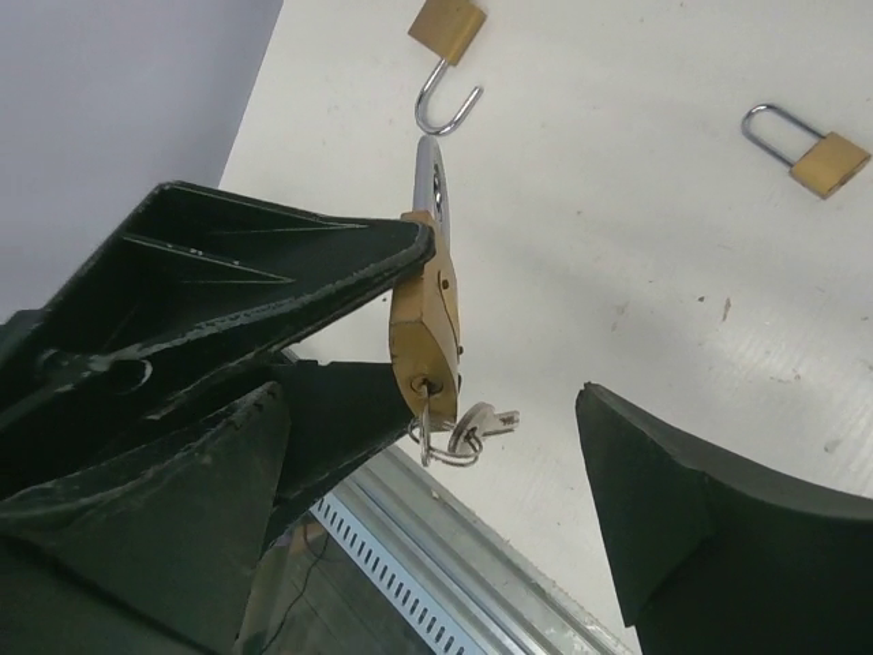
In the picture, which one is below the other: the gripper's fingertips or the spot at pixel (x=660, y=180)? The gripper's fingertips appear below the spot at pixel (x=660, y=180) in the picture.
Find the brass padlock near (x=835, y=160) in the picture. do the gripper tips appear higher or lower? In the picture, the gripper tips appear lower than the brass padlock near (x=835, y=160).
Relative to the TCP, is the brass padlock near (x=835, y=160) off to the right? Yes
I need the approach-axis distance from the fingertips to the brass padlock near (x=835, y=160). Looks like 18.8 centimetres.
